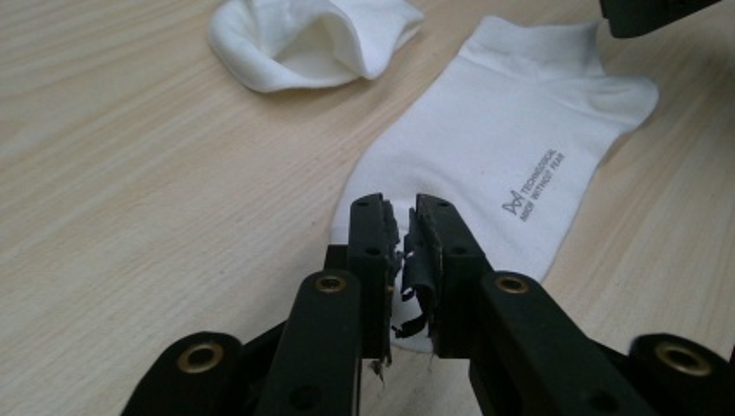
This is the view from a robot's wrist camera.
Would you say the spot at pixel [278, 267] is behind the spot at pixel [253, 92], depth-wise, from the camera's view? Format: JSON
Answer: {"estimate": false}
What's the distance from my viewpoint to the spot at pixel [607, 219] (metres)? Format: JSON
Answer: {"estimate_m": 0.152}
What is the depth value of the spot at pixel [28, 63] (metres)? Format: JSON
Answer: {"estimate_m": 0.154}
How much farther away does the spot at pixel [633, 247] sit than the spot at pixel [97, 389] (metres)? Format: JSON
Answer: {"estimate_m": 0.046}
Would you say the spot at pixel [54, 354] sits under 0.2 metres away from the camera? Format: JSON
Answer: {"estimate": true}
